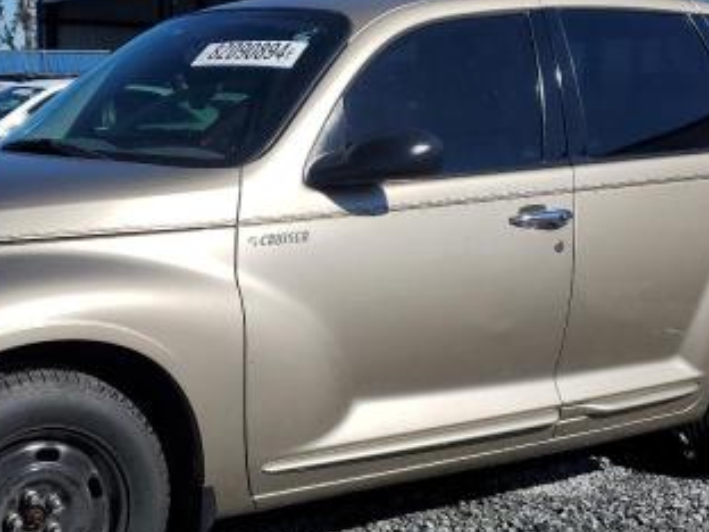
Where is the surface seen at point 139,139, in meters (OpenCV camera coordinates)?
(-0.67, -0.39, 3.63)

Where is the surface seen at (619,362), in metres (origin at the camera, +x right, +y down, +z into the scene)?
(0.90, 0.33, 4.11)

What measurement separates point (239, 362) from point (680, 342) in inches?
71.8

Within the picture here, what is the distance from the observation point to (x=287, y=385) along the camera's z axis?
3.26 meters

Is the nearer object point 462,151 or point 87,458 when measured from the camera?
point 87,458

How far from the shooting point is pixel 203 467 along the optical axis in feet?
10.4

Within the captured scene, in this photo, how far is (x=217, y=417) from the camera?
314cm

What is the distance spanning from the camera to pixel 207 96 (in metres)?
3.67

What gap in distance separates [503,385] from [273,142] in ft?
3.61

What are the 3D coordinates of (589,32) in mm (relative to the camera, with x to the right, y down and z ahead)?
(785, -780, 4161)

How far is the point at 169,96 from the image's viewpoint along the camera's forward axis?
3.78 meters

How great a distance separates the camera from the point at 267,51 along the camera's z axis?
3.69 m

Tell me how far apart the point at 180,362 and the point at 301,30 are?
1217 mm

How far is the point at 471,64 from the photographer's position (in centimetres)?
384

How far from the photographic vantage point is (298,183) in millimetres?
3320

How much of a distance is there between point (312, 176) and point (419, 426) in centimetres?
82

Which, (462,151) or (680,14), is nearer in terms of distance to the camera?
(462,151)

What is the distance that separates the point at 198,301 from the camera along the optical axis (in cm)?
310

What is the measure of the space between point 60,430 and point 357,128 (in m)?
1.26

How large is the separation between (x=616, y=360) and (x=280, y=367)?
4.55ft

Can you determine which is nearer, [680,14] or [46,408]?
[46,408]

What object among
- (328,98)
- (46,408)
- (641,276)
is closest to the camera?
(46,408)

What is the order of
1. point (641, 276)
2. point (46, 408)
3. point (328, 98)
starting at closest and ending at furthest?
1. point (46, 408)
2. point (328, 98)
3. point (641, 276)
